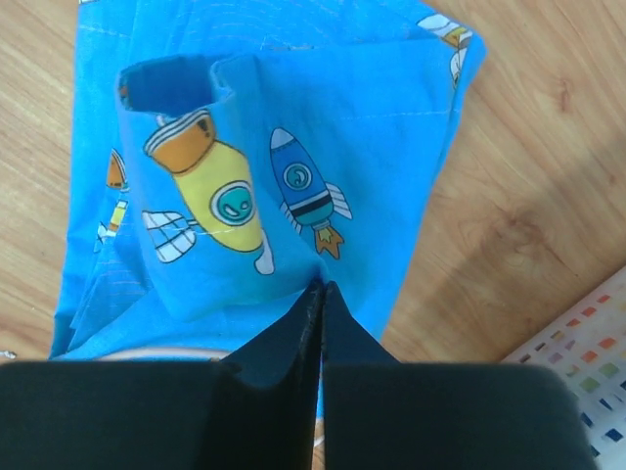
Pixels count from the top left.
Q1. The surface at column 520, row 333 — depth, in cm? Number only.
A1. 23.8

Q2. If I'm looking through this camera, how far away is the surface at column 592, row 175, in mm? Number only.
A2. 211

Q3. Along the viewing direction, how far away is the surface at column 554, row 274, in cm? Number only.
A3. 22.8

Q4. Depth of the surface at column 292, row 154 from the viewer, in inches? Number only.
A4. 6.8

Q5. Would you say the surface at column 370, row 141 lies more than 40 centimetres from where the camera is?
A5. no

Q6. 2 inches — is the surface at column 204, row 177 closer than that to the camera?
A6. no

